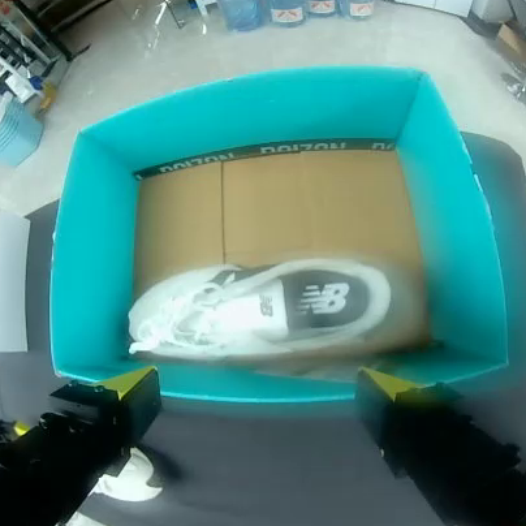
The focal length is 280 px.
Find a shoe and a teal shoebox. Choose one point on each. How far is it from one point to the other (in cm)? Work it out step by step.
Shoe: at (219, 311), depth: about 24.5 cm
Teal shoebox: at (314, 106), depth: about 26.1 cm
Gap in the image plane: about 24.0 cm
Depth gap = 26.1 - 24.5 = 1.6 cm
Total distance = sqrt(gap in the image plane^2 + depth gap^2) = sqrt(24.0^2 + 1.6^2) = 24.1 cm
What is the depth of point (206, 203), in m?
0.36
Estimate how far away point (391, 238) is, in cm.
31.4
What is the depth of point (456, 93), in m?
1.07
